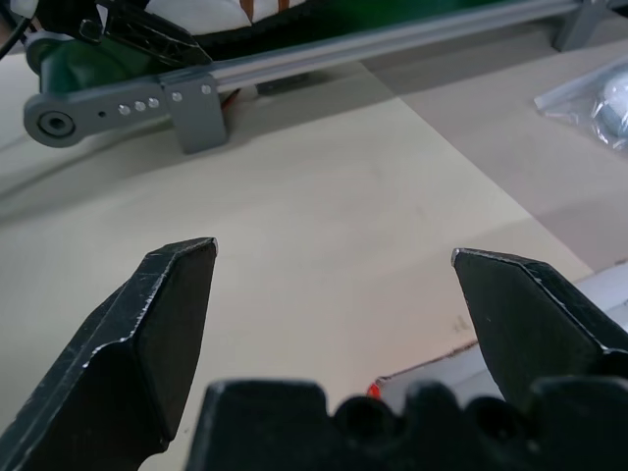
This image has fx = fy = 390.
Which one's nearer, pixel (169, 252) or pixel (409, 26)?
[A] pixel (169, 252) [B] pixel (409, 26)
A
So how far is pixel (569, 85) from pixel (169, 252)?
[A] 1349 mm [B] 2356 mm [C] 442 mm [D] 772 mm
C
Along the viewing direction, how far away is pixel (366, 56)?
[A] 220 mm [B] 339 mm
B
